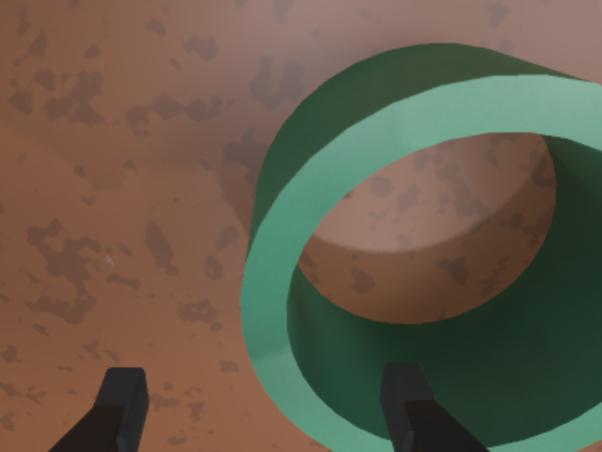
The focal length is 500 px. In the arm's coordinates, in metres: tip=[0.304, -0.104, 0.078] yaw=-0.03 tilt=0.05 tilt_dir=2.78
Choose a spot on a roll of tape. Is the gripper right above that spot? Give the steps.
Roll of tape: pixel (553, 324)
Going straight down, the gripper lands at: (264, 377)
Offset right in the image ~ 0.074 m
Offset up in the image ~ -0.004 m
Image right, in the arm's axes = (cos(yaw), sin(yaw)) = (cos(-0.03), sin(-0.03)) = (1.000, -0.030)
Image up, in the arm's axes = (-sin(yaw), cos(yaw)) = (0.030, 1.000)
Move = offset right * image right + offset up * image up = 0.074 * (1.000, -0.030) + (-0.004) * (0.030, 1.000) = (0.074, -0.006) m
Target = tip + move = (0.304, -0.104) + (0.074, -0.006) = (0.378, -0.110) m
Length of the move = sqrt(0.074**2 + (-0.006)**2) = 0.074 m
Lined up (within 0.02 m)? 0.074 >= 0.02, so no
